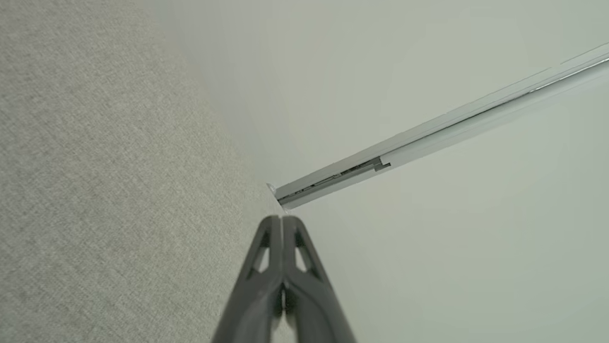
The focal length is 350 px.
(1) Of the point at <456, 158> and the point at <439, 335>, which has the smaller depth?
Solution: The point at <456, 158>
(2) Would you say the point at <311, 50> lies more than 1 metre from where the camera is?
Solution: Nope
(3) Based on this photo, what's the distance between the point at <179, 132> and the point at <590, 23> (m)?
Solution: 0.736 metres
